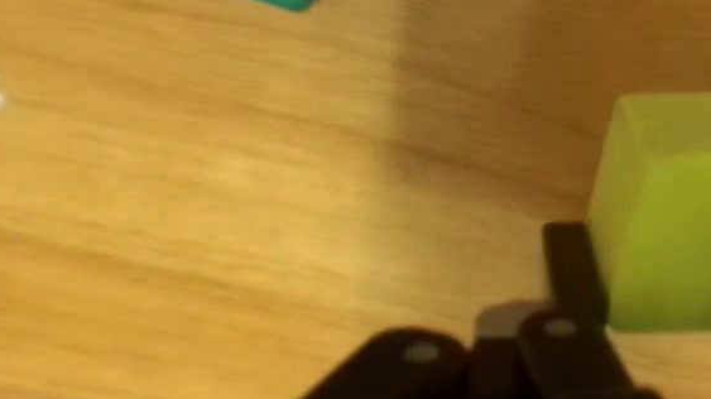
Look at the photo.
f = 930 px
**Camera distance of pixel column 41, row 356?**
Estimated at 27.1 cm.

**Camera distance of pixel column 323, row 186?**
Estimated at 23.3 cm.

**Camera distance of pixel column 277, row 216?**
Estimated at 23.9 cm.

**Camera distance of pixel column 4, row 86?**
Estimated at 24.1 cm.

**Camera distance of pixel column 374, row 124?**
Estimated at 22.4 cm.

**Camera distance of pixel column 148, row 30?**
Estimated at 22.8 cm.

